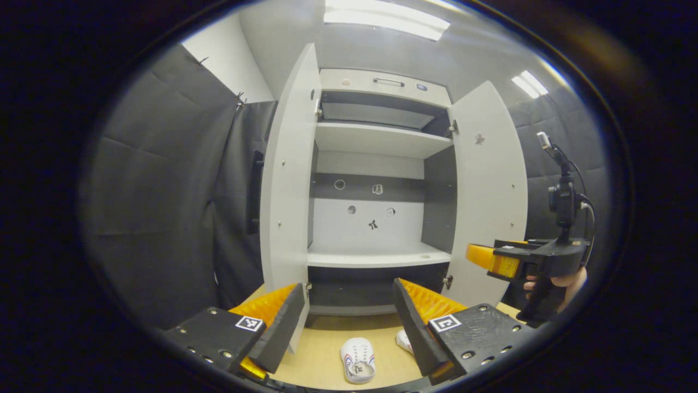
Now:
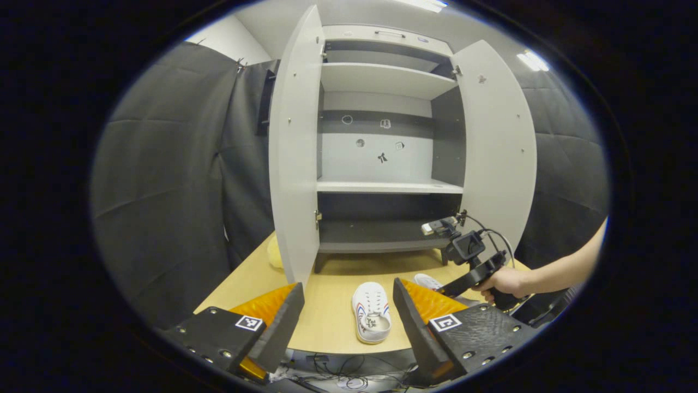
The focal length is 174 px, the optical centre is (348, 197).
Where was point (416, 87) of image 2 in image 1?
[410, 149]
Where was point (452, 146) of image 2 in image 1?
[443, 210]
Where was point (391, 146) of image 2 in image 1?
[382, 212]
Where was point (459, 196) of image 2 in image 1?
[446, 264]
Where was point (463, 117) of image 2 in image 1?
[456, 182]
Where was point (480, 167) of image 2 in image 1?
[469, 236]
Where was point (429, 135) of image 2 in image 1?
[420, 199]
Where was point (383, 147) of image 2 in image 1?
[374, 214]
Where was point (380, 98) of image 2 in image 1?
[374, 160]
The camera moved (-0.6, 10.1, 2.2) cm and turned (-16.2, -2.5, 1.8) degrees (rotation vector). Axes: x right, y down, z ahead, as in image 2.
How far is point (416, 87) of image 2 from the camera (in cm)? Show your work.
Same point in image 1: (410, 149)
Lens distortion: too large to triangulate
Depth ≈ 52.8 cm
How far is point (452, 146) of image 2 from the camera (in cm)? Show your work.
Same point in image 1: (443, 210)
Lens distortion: too large to triangulate
Depth ≈ 53.5 cm
